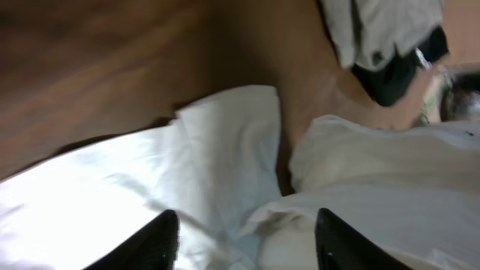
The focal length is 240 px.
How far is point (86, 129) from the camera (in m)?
0.18
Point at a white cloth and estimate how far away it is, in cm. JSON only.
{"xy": [192, 167], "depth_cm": 23.3}
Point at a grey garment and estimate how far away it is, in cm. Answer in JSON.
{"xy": [377, 27], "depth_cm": 31.7}
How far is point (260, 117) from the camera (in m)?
0.28
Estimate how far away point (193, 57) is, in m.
0.22
